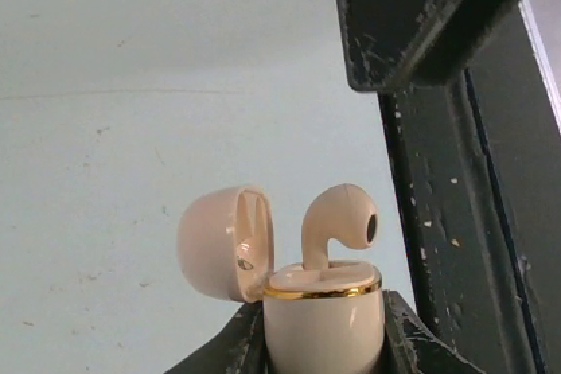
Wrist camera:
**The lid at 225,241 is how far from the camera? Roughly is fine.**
10cm

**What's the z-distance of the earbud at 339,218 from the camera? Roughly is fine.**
13cm

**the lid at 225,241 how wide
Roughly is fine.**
2cm

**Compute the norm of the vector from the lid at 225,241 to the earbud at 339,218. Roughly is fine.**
4cm

